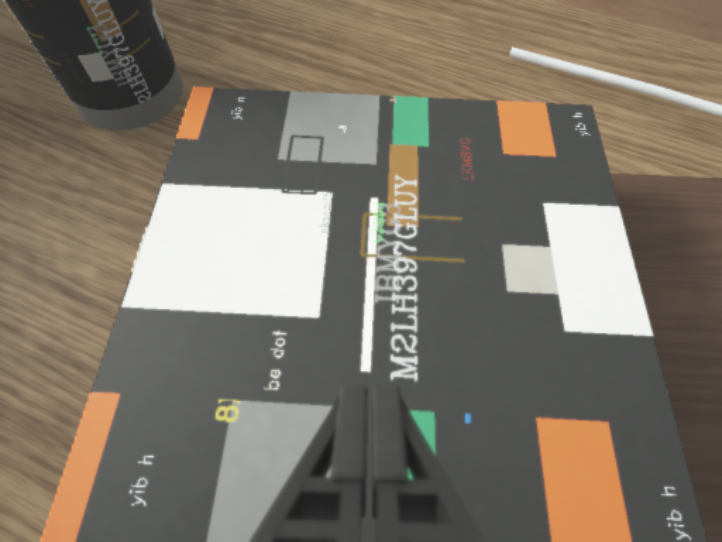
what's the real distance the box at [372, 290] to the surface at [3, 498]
16.1 centimeters
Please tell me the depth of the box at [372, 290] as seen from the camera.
16.7 centimeters
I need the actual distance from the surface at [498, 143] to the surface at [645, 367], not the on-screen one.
10.6 centimeters
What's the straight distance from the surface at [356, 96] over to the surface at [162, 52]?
12.0 centimeters
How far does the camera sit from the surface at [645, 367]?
15.4 centimeters
